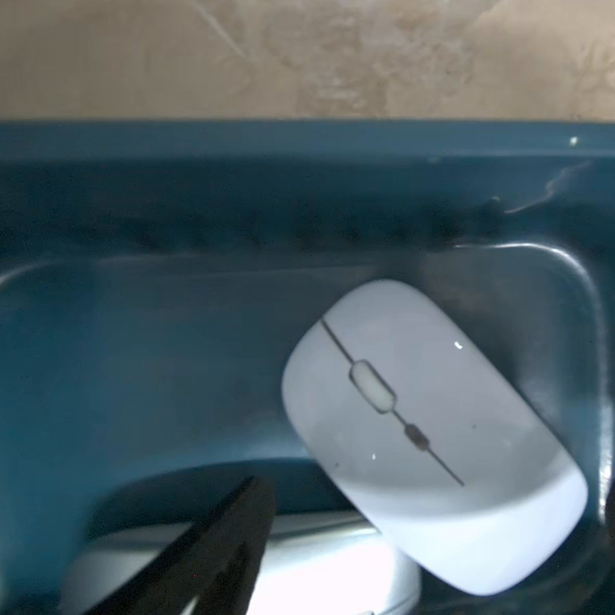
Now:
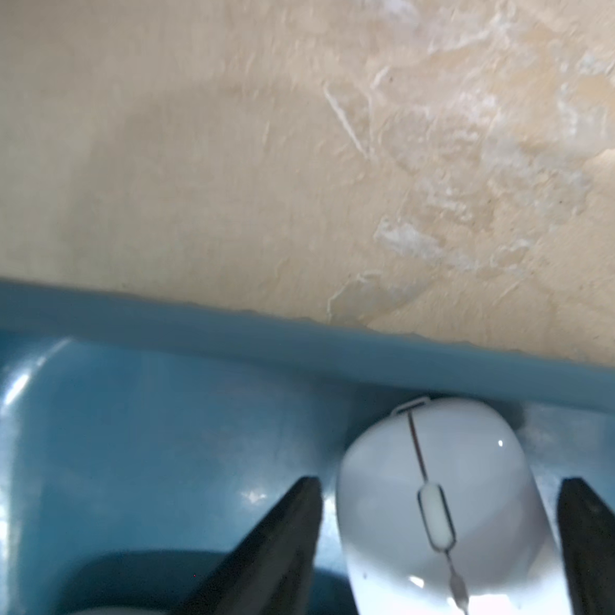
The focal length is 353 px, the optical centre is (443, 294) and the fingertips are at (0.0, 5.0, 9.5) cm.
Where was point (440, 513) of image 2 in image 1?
[375, 383]
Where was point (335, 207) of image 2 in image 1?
[228, 117]
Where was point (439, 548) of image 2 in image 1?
[384, 410]
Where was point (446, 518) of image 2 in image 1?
[381, 384]
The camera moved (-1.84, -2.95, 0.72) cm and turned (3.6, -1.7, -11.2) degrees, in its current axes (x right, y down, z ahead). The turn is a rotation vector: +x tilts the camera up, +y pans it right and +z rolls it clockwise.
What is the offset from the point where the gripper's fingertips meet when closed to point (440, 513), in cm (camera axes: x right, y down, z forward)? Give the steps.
Match in image 1: (375, 383)
Lens distortion: small
Without the rotation = (375, 383) rotated by (-3.6, 1.7, 11.2) degrees = (366, 392)
Shift in y = 392 - 513 = -121 px
Pixels from centre = 392 - 294 = 98 px
Depth = (focal length * move down - pixels from centre * move ahead) / shift = (353 * (-2.95) - 98 * 0.72) / (-121) = (-1041.35 - 70.56) / (-121) = -1111.91 / (-121) = 9.2 cm
Right of the camera: about -0.1 cm
Down from the camera: about 5.3 cm
From the fingertips = (right, down, depth) - fingertips = (-0.1, 5.3, 9.2) - (0.0, 5.0, 9.5) = (-0.1, 0.3, -0.3) cm
Between the fingers? yes
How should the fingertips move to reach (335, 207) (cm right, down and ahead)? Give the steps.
Match in image 1: (228, 117)
Lens distortion: small
Without the rotation = (228, 117) rotated by (-3.6, 1.7, 11.2) degrees = (283, 111)
Shift in y = 111 - 207 = -96 px
Pixels from centre = 111 - 294 = -183 px
Depth = (focal length * move down - pixels from centre * move ahead) / shift = (353 * (-2.95) - (-183) * 0.72) / (-96) = (-1041.35 - (-131.76)) / (-96) = -909.59 / (-96) = 9.5 cm
Right of the camera = (x - centre x) * depth / focal length = (335 - 443) * 9.5 / 353 = -2.9 cm
Down from the camera = (y - centre y) * depth / focal length = (207 - 294) * 9.5 / 353 = -2.3 cm
From the fingertips = (right, down, depth) - fingertips = (-2.9, -2.3, 9.5) - (0.0, 5.0, 9.5) = (-2.9, -7.3, 0.0) cm
Between the fingers? no
